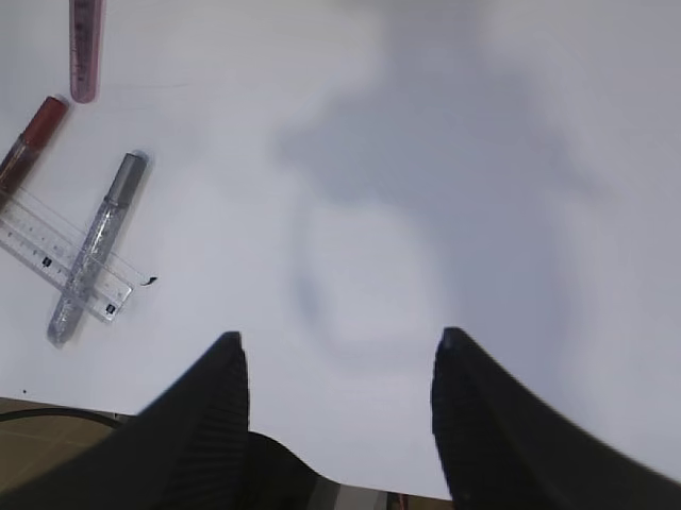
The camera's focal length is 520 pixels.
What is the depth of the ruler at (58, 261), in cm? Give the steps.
Physical size ≈ 3.4 cm
Edges: (46, 279), (80, 233)
Apparent size = sqrt((80 - 46)^2 + (279 - 233)^2) = 57 px
Depth = focal length * physical size / apparent size = 520 * 3.4 / 57 = 31.0 cm
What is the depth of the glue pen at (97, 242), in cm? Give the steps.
Physical size ≈ 12.9 cm
Edges: (53, 343), (137, 155)
Apparent size = sqrt((137 - 53)^2 + (343 - 155)^2) = 206 px
Depth = focal length * physical size / apparent size = 520 * 12.9 / 206 = 32.6 cm
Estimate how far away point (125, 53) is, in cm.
32.7
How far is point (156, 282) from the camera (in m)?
0.329
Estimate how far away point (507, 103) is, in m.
0.302
